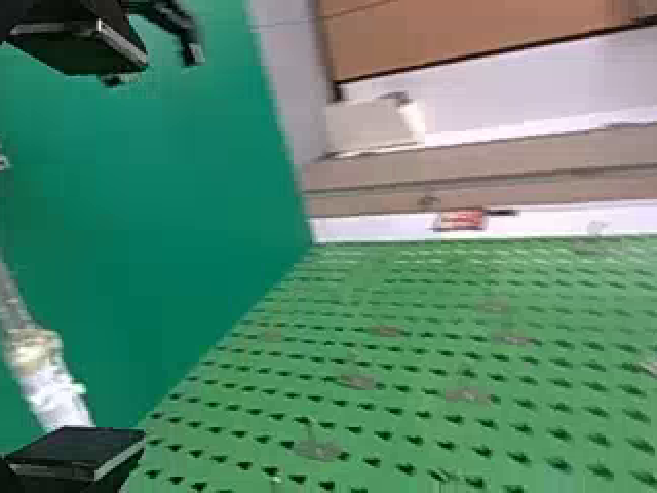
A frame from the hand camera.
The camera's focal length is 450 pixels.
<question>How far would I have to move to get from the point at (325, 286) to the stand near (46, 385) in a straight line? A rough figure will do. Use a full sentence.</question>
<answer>Taking depth into account, the point at (325, 286) and the stand near (46, 385) are 77 cm apart.</answer>
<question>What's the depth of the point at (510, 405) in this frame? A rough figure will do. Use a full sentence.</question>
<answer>In this image, the depth of the point at (510, 405) is roughly 66 cm.</answer>
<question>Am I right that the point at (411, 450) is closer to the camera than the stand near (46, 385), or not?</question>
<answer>no</answer>
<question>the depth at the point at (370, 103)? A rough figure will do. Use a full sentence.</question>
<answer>The point at (370, 103) appears at a camera distance of 271 cm.</answer>
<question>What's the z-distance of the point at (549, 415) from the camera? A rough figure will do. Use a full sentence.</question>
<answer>Measured from the camera, the point at (549, 415) is 62 cm away.</answer>
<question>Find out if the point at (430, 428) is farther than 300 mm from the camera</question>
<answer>yes</answer>
